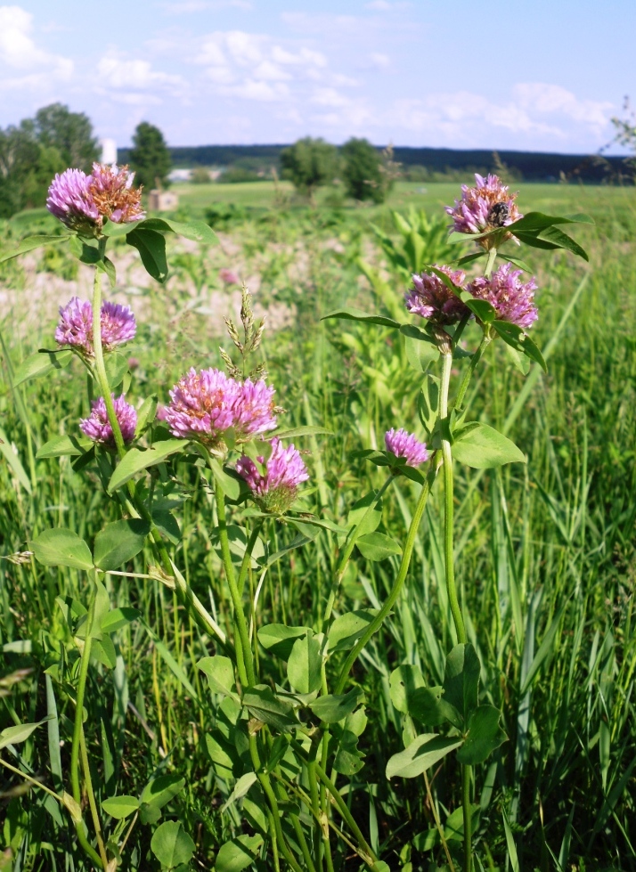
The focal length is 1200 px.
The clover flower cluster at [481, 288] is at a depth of 52.7 centimeters.
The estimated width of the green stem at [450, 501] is 0.3 centimeters.
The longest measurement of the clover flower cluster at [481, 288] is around 5.6 centimeters.
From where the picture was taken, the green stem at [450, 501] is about 50.2 centimeters away.
